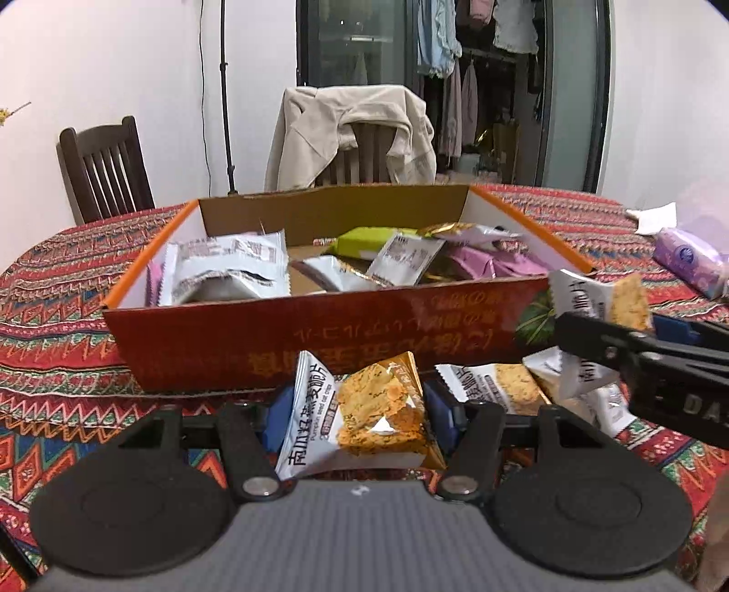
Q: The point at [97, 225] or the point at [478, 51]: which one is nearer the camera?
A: the point at [97, 225]
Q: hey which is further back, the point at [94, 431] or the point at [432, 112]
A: the point at [432, 112]
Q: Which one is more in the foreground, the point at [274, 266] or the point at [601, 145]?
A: the point at [274, 266]
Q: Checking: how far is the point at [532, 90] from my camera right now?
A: around 2.84 m
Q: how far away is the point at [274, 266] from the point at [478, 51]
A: around 3.39 m
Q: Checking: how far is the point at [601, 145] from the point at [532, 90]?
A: around 1.34 m
